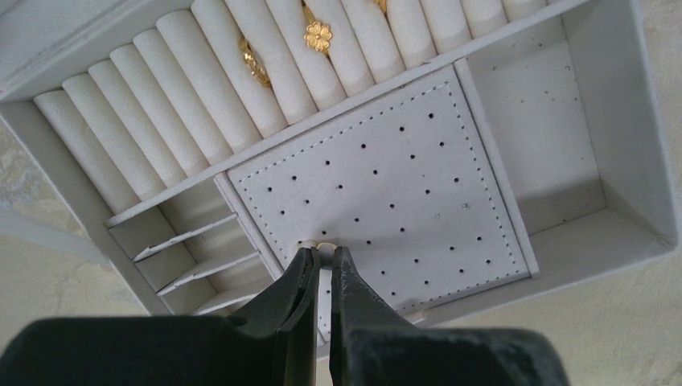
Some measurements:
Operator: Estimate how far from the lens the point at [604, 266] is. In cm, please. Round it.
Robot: 14cm.
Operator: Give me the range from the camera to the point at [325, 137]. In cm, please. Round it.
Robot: 14cm.
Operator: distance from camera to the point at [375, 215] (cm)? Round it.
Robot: 15cm.
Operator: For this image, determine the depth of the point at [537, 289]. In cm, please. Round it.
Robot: 14cm.
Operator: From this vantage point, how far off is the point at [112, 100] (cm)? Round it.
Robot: 15cm.
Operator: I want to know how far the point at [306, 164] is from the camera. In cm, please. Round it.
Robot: 14cm.
